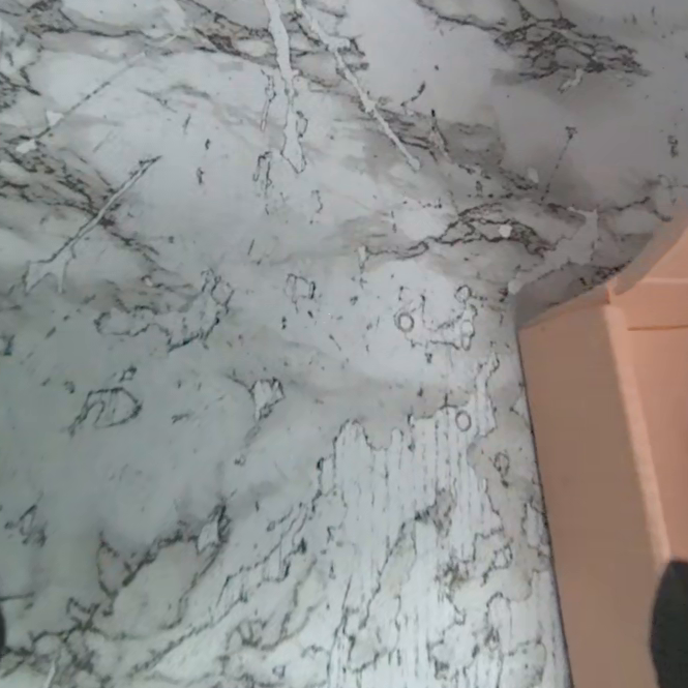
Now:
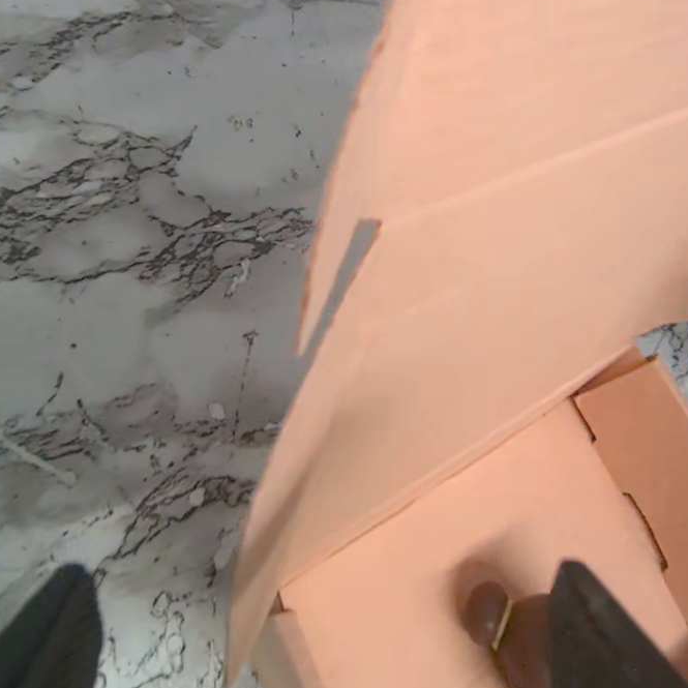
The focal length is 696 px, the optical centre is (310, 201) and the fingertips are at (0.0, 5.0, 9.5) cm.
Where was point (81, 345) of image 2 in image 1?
[442, 69]
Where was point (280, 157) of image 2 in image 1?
[626, 1]
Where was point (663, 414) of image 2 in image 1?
out of view
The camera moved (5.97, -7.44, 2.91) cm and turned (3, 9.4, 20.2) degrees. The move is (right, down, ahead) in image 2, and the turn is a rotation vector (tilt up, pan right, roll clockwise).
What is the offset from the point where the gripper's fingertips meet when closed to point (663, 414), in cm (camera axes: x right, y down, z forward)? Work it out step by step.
Match in image 1: out of view, so can't triangulate
Depth by eye: about 22.9 cm
Right of the camera: about 11.6 cm
Down from the camera: about 6.6 cm
From the fingertips = (right, down, depth) - fingertips = (11.6, 6.6, 22.9) - (0.0, 5.0, 9.5) = (11.6, 1.6, 13.4) cm
Would the fingertips close on that exact spot? no
